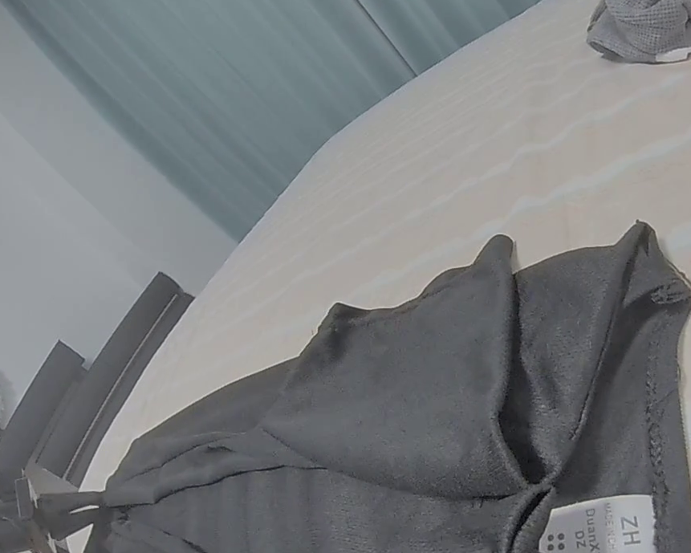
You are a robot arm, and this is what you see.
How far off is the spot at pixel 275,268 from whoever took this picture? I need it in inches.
23.4 inches
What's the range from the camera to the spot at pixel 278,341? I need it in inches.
15.0 inches
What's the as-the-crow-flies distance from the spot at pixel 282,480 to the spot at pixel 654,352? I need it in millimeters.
187 millimeters
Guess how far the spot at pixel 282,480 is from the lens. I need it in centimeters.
20.8 centimeters
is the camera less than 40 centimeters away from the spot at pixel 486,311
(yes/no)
yes
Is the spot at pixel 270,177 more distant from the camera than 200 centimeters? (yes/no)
yes
